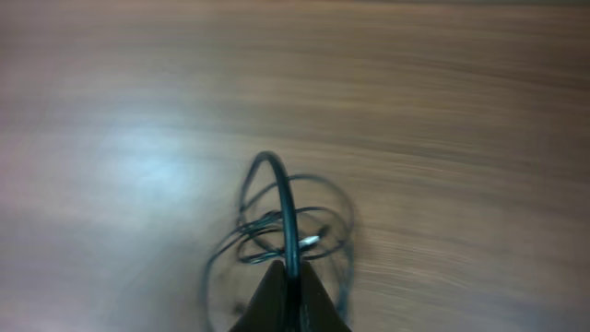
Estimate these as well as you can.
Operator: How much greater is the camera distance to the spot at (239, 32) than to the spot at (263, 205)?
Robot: 7.5cm
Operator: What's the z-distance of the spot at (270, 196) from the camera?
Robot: 39.4cm
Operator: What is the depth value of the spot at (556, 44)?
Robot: 39.7cm
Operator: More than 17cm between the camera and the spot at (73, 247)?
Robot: Yes
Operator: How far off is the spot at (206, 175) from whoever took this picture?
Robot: 41.3cm
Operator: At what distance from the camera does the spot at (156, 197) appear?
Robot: 41.3cm
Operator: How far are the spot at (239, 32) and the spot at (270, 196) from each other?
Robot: 26.5cm
